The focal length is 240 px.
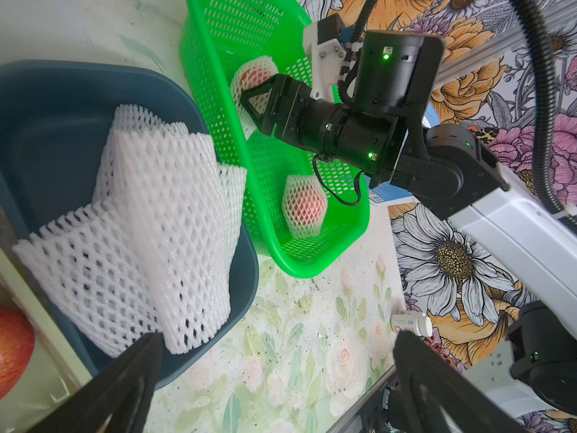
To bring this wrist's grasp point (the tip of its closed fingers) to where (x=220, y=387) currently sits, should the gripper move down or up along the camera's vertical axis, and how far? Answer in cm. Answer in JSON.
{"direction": "down", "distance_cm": 13.7}

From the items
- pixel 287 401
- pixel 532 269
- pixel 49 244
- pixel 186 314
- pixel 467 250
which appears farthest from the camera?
pixel 467 250

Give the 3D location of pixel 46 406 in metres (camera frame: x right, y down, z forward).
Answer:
(-0.184, 0.135, 0.182)

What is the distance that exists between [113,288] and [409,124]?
0.267 m

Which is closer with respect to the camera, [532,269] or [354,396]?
[532,269]

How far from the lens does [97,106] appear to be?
0.743ft

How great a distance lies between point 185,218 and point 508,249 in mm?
284

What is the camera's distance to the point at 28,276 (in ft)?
0.471

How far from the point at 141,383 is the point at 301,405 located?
1.181 feet

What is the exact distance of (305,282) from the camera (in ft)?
1.389

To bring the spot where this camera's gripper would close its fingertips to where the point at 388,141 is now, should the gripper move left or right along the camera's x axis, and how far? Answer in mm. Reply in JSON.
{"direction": "right", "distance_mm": 101}

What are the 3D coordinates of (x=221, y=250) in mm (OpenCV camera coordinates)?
(-53, 25, 192)

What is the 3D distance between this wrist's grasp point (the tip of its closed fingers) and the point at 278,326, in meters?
0.286

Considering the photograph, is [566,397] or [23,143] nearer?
[23,143]

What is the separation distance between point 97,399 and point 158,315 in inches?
4.55

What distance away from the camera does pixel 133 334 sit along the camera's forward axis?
0.554ft

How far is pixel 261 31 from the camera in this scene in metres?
0.397

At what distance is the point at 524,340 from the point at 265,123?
1.265 ft

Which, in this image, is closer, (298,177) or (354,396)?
(298,177)

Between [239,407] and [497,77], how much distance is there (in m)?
0.916

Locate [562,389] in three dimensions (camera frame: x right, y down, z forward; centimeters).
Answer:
(26.9, 15.9, 25.2)

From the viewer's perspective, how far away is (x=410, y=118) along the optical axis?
223 mm

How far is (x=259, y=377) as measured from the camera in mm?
322

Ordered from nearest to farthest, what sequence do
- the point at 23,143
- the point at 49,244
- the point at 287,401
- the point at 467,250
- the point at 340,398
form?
1. the point at 49,244
2. the point at 23,143
3. the point at 287,401
4. the point at 340,398
5. the point at 467,250

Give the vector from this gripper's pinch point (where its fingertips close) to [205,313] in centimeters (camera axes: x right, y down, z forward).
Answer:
(-6.0, 2.0, 8.7)

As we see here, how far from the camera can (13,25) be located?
0.207 meters

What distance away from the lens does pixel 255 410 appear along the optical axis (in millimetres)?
311
